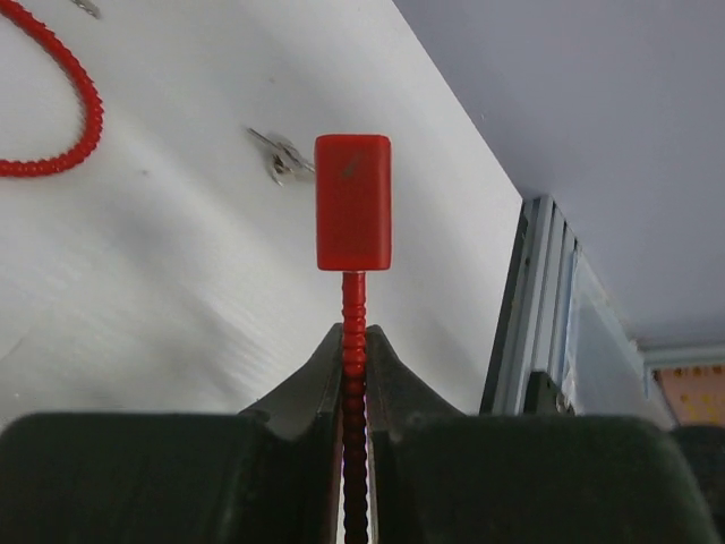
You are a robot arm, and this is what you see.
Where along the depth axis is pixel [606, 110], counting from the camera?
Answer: 405 mm
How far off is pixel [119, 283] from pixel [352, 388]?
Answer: 101 mm
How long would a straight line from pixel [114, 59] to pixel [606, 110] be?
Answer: 405 mm
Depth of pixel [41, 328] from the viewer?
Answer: 137 mm
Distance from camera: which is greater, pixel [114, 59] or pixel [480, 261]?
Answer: pixel [480, 261]
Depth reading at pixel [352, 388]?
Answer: 106 mm
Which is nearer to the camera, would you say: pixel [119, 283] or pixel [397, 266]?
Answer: pixel [119, 283]
